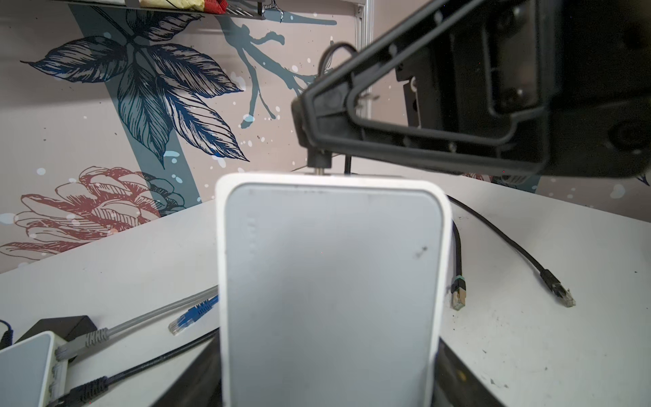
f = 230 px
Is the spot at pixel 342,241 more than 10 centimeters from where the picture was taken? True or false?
false
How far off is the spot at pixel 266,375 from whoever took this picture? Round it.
The depth is 7 centimeters.
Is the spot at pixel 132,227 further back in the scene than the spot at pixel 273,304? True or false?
true
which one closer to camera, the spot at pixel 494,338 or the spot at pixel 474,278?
The spot at pixel 494,338 is closer to the camera.
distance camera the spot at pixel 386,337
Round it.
7 centimeters or so.
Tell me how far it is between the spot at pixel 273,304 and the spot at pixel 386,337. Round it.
I get 4 centimeters.
